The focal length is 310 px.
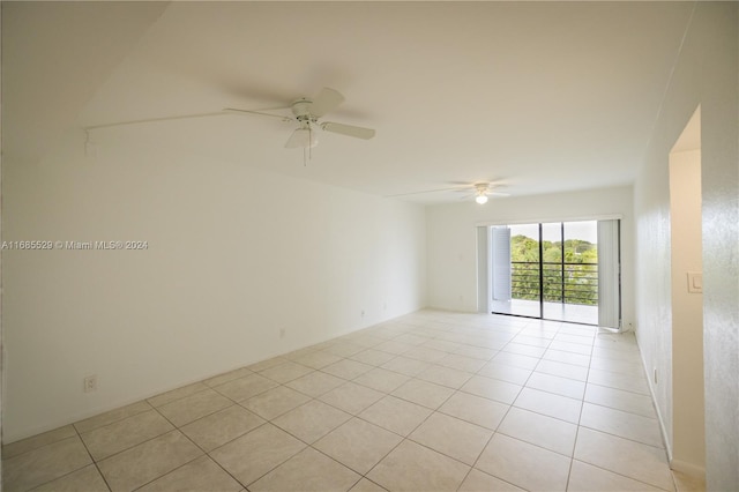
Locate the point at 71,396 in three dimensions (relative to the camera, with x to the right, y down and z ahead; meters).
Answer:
(-2.45, 1.23, 2.52)

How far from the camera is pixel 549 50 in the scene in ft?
5.07

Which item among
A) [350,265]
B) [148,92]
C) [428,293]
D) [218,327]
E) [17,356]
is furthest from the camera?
[428,293]

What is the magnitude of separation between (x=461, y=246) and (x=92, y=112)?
19.8ft

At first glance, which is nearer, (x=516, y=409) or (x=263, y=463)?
(x=263, y=463)

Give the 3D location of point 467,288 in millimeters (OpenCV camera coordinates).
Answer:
(2100, 907, 6613)

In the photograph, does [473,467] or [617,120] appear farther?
[617,120]

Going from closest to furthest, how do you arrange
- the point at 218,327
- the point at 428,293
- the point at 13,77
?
the point at 13,77, the point at 218,327, the point at 428,293

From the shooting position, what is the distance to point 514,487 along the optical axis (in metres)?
1.79

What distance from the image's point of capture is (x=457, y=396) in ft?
9.50

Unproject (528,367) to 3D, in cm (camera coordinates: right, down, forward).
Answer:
(183, 141, 355)

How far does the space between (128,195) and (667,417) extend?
4.64 meters

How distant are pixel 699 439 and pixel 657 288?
1.03 metres

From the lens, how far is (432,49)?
5.03ft

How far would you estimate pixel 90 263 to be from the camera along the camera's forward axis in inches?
104

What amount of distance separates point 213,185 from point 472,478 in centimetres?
351

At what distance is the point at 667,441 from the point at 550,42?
8.71 feet

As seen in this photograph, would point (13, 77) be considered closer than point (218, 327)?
Yes

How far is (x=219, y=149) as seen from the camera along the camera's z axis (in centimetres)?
307

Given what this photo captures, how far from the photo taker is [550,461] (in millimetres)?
2010

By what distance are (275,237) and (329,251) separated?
101 cm

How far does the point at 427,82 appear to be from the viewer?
6.05ft

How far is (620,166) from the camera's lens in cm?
378
